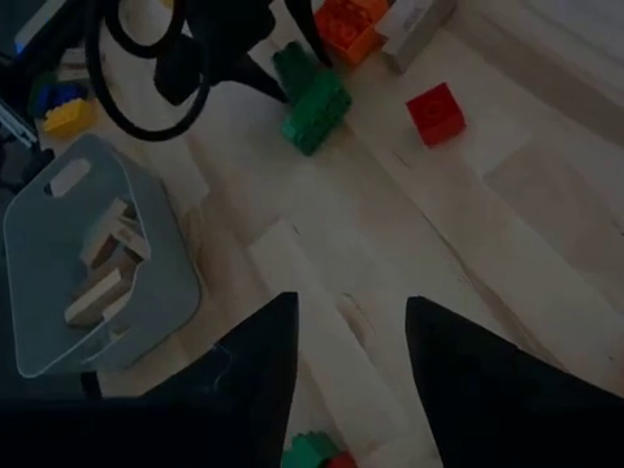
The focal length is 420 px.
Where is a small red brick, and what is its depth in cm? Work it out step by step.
Position in the image: (436, 112)
Opposite edges: (424, 94), (449, 138)
Apparent span = √((449 − 424)² + (138 − 94)²) = 51 px
Real span ≈ 3.7 cm
Distance from the camera = focal length × real span ÷ apparent span = 420 × 3.7 ÷ 51 = 30.5 cm
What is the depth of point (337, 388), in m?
0.297
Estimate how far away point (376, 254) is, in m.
0.315
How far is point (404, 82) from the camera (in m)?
0.350
